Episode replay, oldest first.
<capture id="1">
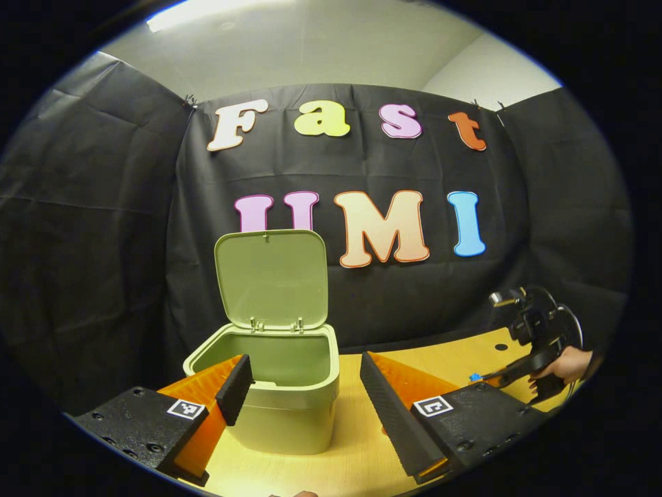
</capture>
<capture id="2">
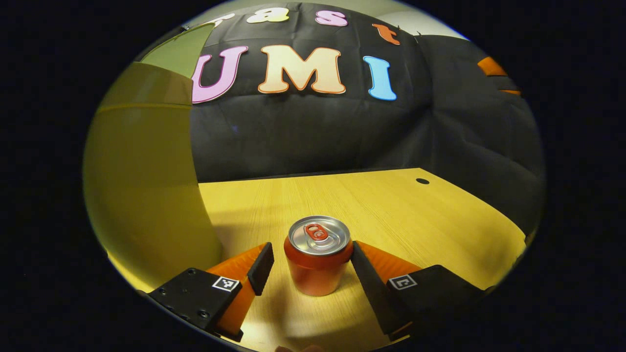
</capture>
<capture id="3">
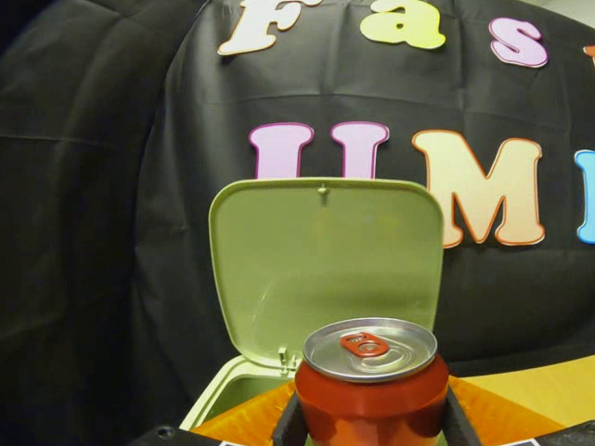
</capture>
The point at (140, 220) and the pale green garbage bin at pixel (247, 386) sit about 0.59 metres from each other.
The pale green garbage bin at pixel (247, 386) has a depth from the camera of 0.24 metres.
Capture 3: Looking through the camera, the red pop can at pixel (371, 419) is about 0.08 metres away.
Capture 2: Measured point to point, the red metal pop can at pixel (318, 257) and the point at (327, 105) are 0.56 metres apart.
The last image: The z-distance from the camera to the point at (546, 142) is 0.48 metres.
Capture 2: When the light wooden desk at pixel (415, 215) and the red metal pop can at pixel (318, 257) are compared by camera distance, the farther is the light wooden desk.
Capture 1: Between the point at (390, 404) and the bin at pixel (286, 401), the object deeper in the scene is the bin at pixel (286, 401).
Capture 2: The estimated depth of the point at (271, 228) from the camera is 0.27 metres.
